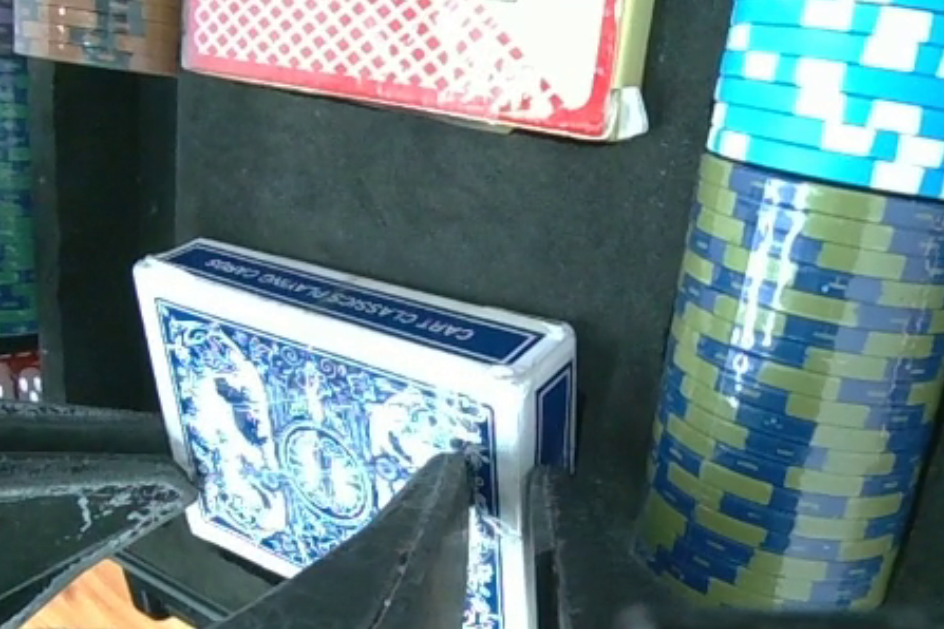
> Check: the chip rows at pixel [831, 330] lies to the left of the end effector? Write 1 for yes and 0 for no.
0
